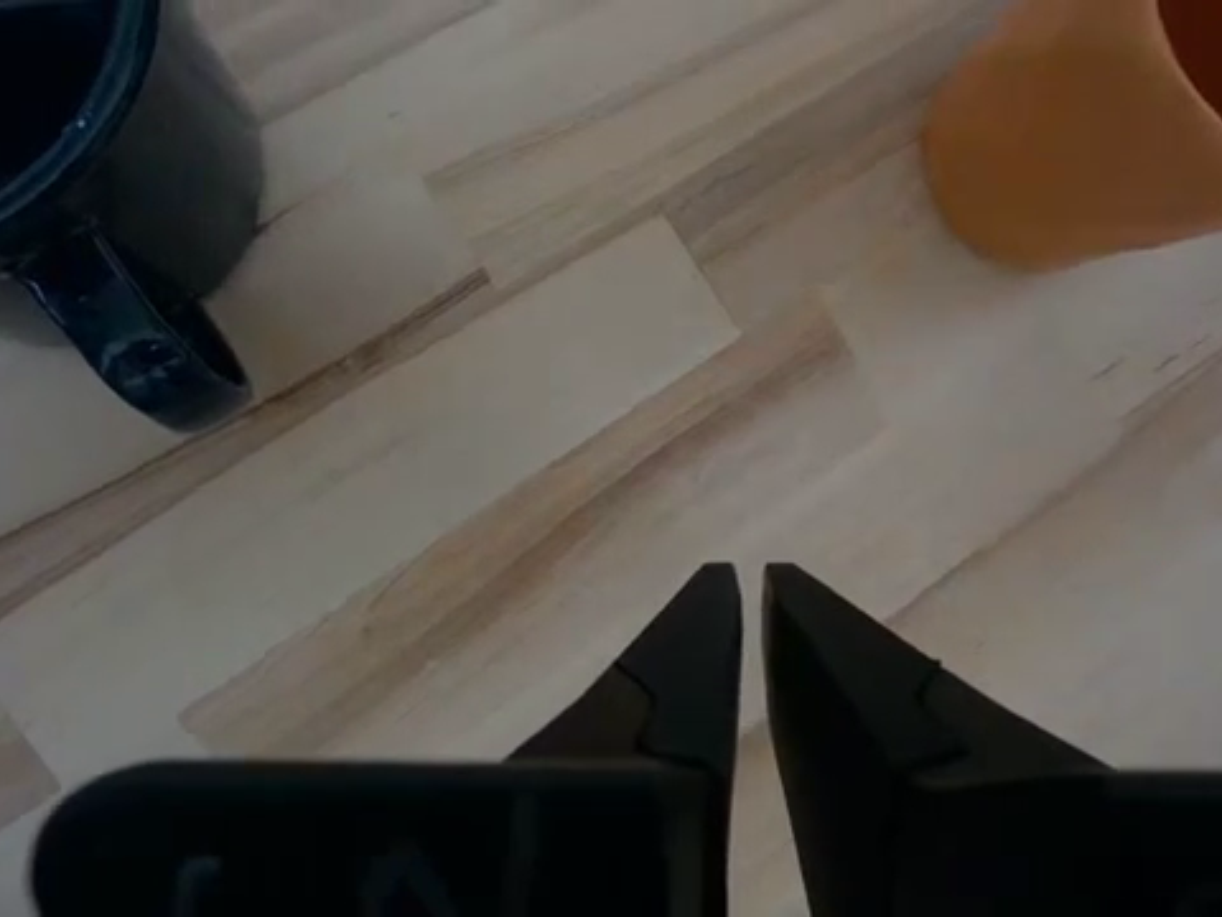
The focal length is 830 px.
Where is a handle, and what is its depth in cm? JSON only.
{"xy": [138, 327], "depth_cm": 14.7}
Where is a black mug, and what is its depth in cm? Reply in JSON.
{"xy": [64, 169], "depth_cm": 12.0}
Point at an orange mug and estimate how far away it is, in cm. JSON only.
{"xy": [1149, 118], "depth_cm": 16.7}
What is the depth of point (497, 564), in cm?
22.1
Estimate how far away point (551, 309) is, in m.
0.227
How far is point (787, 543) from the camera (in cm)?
23.9
